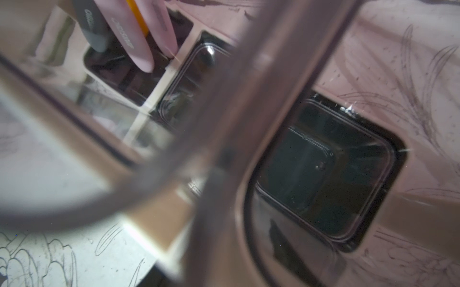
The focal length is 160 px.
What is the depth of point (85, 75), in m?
0.137
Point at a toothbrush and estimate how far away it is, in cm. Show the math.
Position in the image: (135, 48)
Edges: (117, 39), (139, 26)
Span in the image = sqrt((139 - 117)^2 + (39 - 26)^2) = 26 px
Physical span: about 1.8 cm
Distance from the camera = focal length * physical span / span in the image = 160 * 1.8 / 26 = 11.1 cm
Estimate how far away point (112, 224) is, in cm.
12.6
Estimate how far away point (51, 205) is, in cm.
13.5
